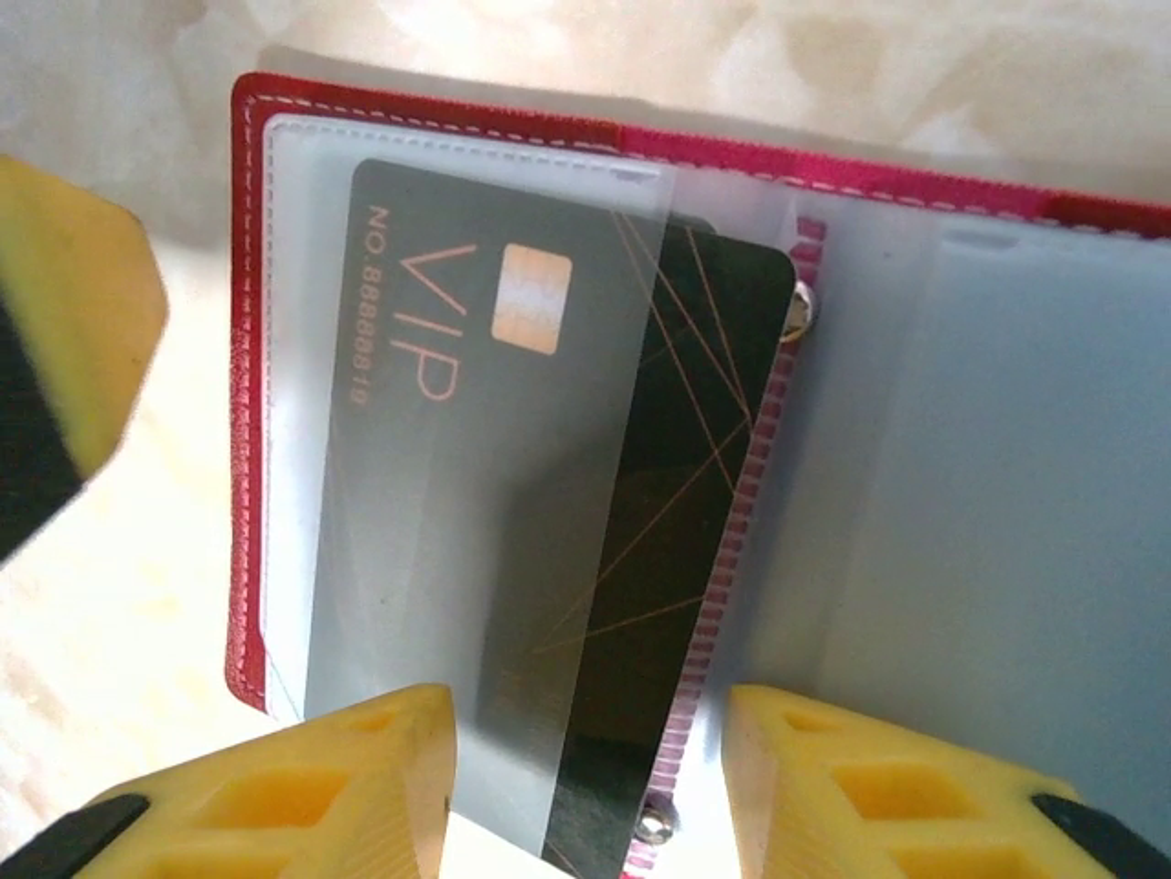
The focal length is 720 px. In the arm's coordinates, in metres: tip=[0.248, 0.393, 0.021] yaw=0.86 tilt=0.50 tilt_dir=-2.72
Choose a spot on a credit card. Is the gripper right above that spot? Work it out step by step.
Credit card: at (549, 477)
Going straight down, the gripper lands at: (604, 701)
Gap right in the picture ≈ -0.007 m
Gap up in the picture ≈ 0.031 m
Picture right, in the arm's axes = (cos(yaw), sin(yaw)) = (cos(0.86), sin(0.86)) = (0.652, 0.758)
Picture up, in the arm's axes = (-sin(yaw), cos(yaw)) = (-0.758, 0.652)
Move = gap right × picture right + gap up × picture up = -0.007 × (0.652, 0.758) + 0.031 × (-0.758, 0.652) = (-0.028, 0.015) m
Goal = tip + move = (0.248, 0.393) + (-0.028, 0.015) = (0.220, 0.408) m
Distance to move = √((-0.028)² + 0.015²) = 0.032 m
Lined up (within 0.02 m)? 0.032 ≥ 0.02, so no
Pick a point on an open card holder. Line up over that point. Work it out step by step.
Open card holder: at (244, 403)
Going straight down, the gripper lands at: (604, 701)
Gap right in the picture ≈ -0.066 m
Gap up in the picture ≈ 0.035 m
Picture right, in the arm's axes = (cos(yaw), sin(yaw)) = (cos(0.86), sin(0.86)) = (0.652, 0.758)
Picture up, in the arm's axes = (-sin(yaw), cos(yaw)) = (-0.758, 0.652)
Move = gap right × picture right + gap up × picture up = -0.066 × (0.652, 0.758) + 0.035 × (-0.758, 0.652) = (-0.070, -0.027) m
Goal = tip + move = (0.248, 0.393) + (-0.070, -0.027) = (0.178, 0.366) m
Distance to move = √((-0.070)² + (-0.027)²) = 0.075 m
Lined up before moving (within 0.02 m)? 0.075 ≥ 0.02, so no
